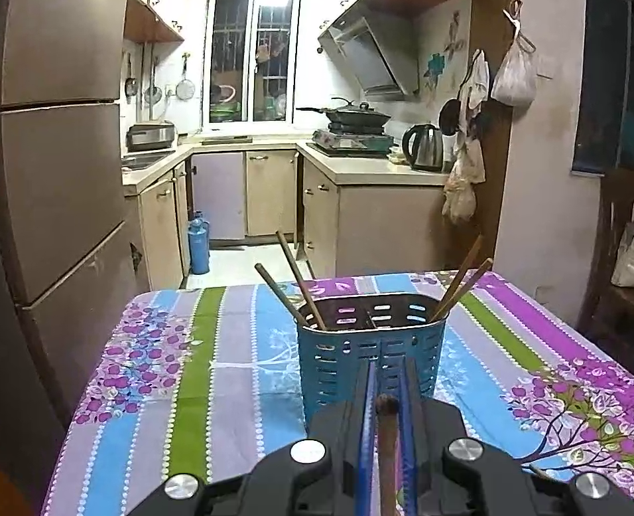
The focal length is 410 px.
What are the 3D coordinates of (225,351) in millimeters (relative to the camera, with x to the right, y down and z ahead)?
(-135, 133, 571)

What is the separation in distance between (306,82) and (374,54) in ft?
3.930

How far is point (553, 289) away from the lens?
163.3 cm

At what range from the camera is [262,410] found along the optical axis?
45.5 cm

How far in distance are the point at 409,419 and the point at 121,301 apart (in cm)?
112.3

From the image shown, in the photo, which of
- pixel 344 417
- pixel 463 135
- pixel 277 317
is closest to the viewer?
pixel 344 417

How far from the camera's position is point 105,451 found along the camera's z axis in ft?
1.239

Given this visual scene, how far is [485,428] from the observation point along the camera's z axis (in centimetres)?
40.4

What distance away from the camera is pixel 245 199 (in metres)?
2.984

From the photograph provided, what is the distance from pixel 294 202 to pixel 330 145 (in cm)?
96.2

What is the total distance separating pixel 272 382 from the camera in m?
0.503

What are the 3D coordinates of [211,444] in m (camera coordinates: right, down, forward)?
(-0.121, 0.197, 0.399)

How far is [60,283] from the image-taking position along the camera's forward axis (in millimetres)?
723

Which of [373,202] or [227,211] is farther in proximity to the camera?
[227,211]

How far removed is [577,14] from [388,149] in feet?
3.956

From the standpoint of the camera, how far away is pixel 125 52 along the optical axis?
8.075ft

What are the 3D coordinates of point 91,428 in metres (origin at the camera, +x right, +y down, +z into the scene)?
(-0.282, 0.197, 0.408)

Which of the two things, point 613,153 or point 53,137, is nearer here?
point 53,137

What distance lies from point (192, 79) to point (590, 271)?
3.122m

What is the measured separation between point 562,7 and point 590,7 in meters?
0.255

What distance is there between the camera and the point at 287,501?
2.48 inches

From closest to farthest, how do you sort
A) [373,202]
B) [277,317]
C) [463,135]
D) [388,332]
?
[388,332] < [277,317] < [463,135] < [373,202]

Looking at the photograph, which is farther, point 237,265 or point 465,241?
point 237,265
